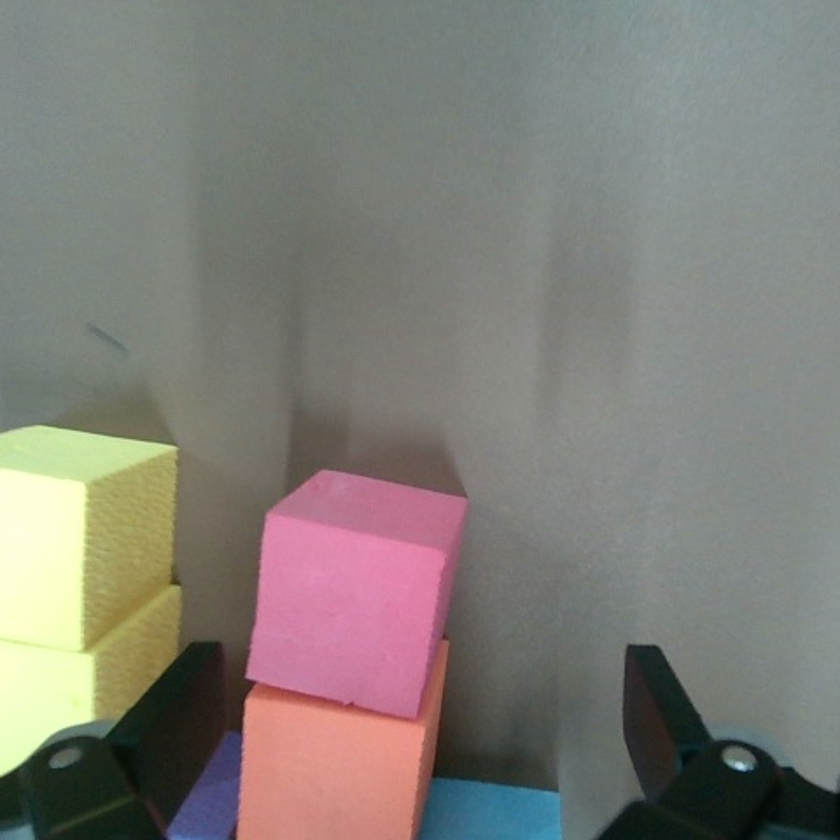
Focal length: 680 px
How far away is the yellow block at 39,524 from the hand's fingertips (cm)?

Approx. 14.6 cm

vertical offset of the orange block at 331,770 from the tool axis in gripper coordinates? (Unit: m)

0.056 m down

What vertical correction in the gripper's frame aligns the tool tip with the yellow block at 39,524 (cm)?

2.5 cm up

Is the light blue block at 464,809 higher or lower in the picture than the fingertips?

Lower

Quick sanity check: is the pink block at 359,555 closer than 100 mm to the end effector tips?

Yep

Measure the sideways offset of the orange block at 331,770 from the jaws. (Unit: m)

0.035 m to the left

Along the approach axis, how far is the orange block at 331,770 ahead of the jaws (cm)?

Approx. 5.3 cm

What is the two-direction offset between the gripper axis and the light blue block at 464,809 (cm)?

0.9 cm to the right, 10.2 cm down

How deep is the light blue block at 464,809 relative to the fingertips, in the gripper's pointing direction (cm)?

Approx. 10.0 cm

